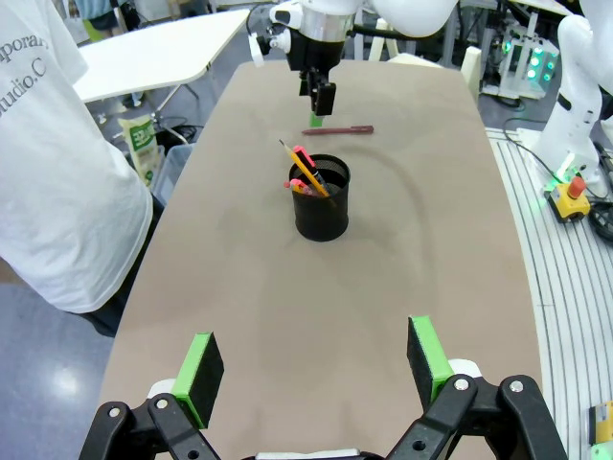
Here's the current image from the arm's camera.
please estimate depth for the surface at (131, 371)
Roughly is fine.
About 0.42 meters.
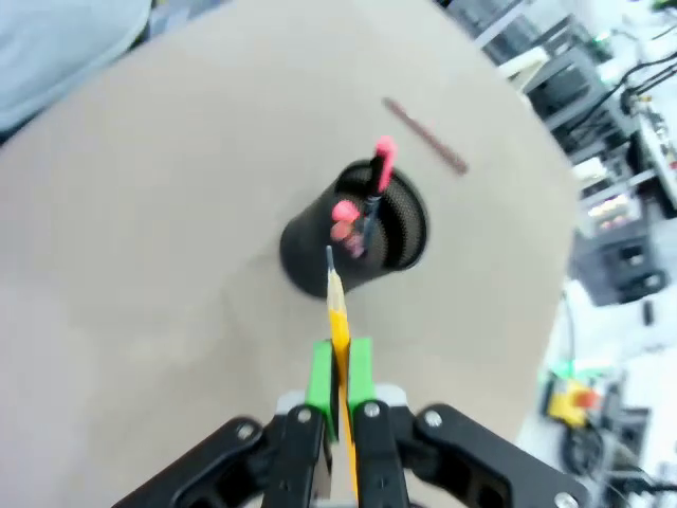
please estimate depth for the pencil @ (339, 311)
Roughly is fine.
About 0.14 meters.
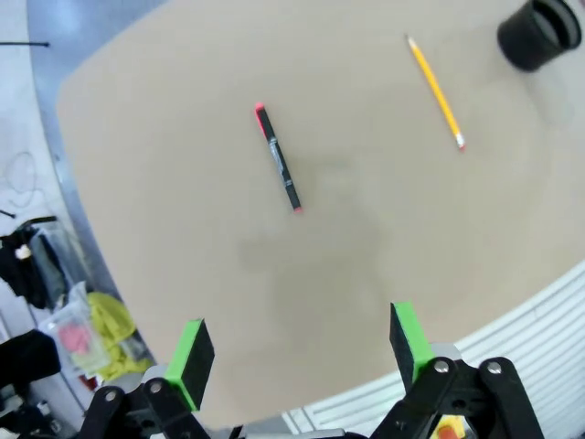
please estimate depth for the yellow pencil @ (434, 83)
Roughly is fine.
About 0.36 meters.
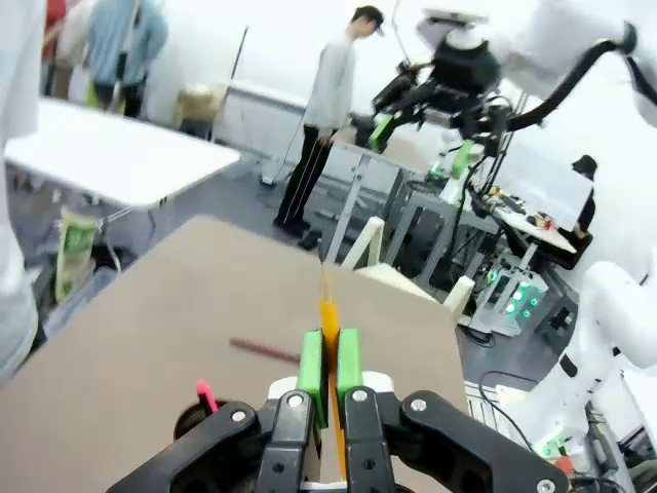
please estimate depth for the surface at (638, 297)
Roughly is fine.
About 0.49 meters.
